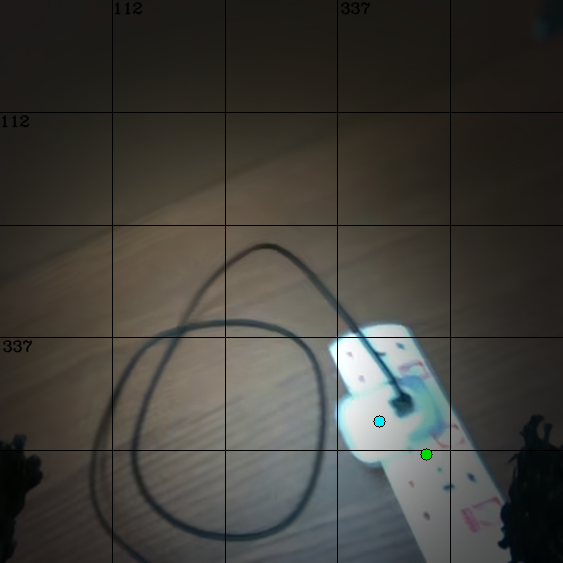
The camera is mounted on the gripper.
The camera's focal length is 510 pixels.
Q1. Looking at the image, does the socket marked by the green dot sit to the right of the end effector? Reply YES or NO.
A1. YES

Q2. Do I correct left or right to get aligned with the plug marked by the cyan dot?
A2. right

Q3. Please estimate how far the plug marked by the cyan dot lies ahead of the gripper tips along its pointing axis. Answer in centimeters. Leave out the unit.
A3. 21.1

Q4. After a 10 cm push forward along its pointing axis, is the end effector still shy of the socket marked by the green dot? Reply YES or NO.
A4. YES

